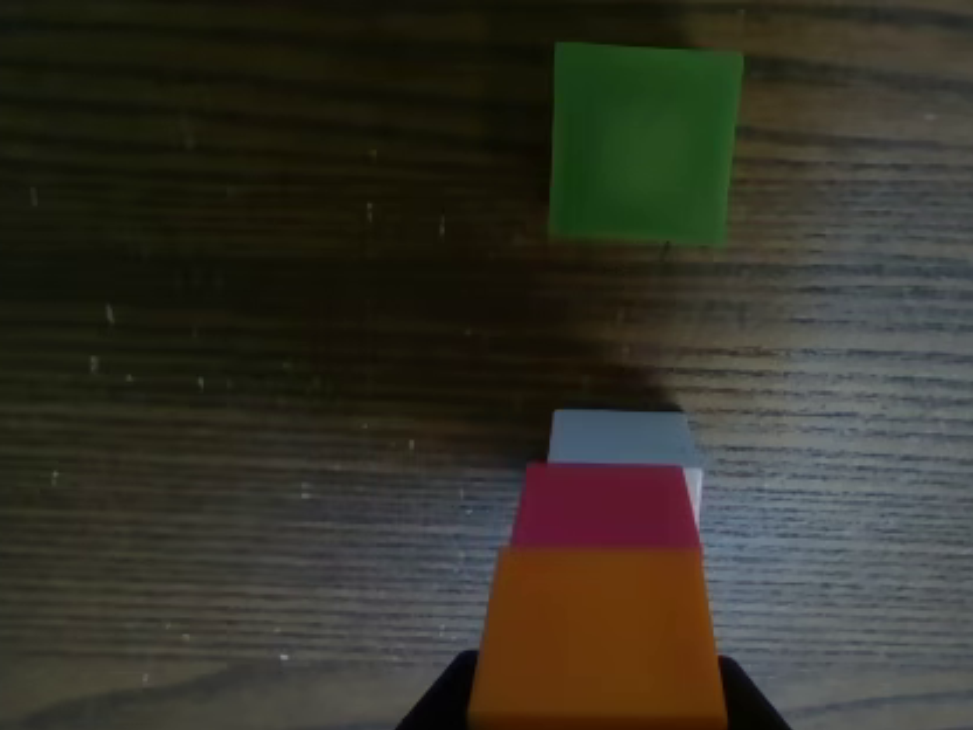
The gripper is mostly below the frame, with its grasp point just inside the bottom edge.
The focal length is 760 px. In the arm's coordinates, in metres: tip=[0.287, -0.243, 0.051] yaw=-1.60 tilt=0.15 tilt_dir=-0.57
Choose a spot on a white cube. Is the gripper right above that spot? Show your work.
White cube: pixel (620, 438)
Spot straight below the gripper: (586, 703)
Gap right in the picture ~ 0.008 m
Gap up in the picture ~ 0.016 m
Picture right, in the arm's axes = (cos(yaw), sin(yaw)) = (cos(-1.60), sin(-1.60)) = (-0.029, -1.000)
Picture up, in the arm's axes = (-sin(yaw), cos(yaw)) = (1.000, -0.029)
Move = gap right * picture right + gap up * picture up = 0.008 * (-0.029, -1.000) + 0.016 * (1.000, -0.029) = (0.016, -0.008) m
Goal = tip + move = (0.287, -0.243) + (0.016, -0.008) = (0.303, -0.251) m
Distance to move = sqrt(0.016**2 + (-0.008)**2) = 0.018 m
Lined up (within 0.02 m)? 0.018 < 0.02, so yes
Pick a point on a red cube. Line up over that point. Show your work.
Red cube: pixel (606, 506)
Spot straight below the gripper: (586, 703)
Gap right in the picture ~ 0.003 m
Gap up in the picture ~ 0.018 m
Picture right, in the arm's axes = (cos(yaw), sin(yaw)) = (cos(-1.60), sin(-1.60)) = (-0.029, -1.000)
Picture up, in the arm's axes = (-sin(yaw), cos(yaw)) = (1.000, -0.029)
Move = gap right * picture right + gap up * picture up = 0.003 * (-0.029, -1.000) + 0.018 * (1.000, -0.029) = (0.018, -0.004) m
Goal = tip + move = (0.287, -0.243) + (0.018, -0.004) = (0.305, -0.247) m
Distance to move = sqrt(0.018**2 + (-0.004)**2) = 0.018 m
Lined up before the move (within 0.02 m)? 0.018 < 0.02, so yes
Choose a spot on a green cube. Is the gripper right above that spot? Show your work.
Green cube: pixel (649, 143)
Spot straight below the gripper: (586, 703)
Gap right in the picture ~ 0.010 m
Gap up in the picture ~ 0.067 m
Picture right, in the arm's axes = (cos(yaw), sin(yaw)) = (cos(-1.60), sin(-1.60)) = (-0.029, -1.000)
Picture up, in the arm's axes = (-sin(yaw), cos(yaw)) = (1.000, -0.029)
Move = gap right * picture right + gap up * picture up = 0.010 * (-0.029, -1.000) + 0.067 * (1.000, -0.029) = (0.067, -0.012) m
Goal = tip + move = (0.287, -0.243) + (0.067, -0.012) = (0.354, -0.255) m
Distance to move = sqrt(0.067**2 + (-0.012)**2) = 0.068 m
Lined up (within 0.02 m)? 0.068 >= 0.02, so no
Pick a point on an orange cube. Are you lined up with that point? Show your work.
Orange cube: pixel (599, 667)
Spot straight below the gripper: (586, 703)
Gap right in the picture ~ 0.002 m
Gap up in the picture ~ 0.013 m
Picture right, in the arm's axes = (cos(yaw), sin(yaw)) = (cos(-1.60), sin(-1.60)) = (-0.029, -1.000)
Picture up, in the arm's axes = (-sin(yaw), cos(yaw)) = (1.000, -0.029)
Move = gap right * picture right + gap up * picture up = 0.002 * (-0.029, -1.000) + 0.013 * (1.000, -0.029) = (0.013, -0.002) m
Goal = tip + move = (0.287, -0.243) + (0.013, -0.002) = (0.300, -0.245) m
Distance to move = sqrt(0.013**2 + (-0.002)**2) = 0.013 m
Lined up (within 0.02 m)? 0.013 < 0.02, so yes
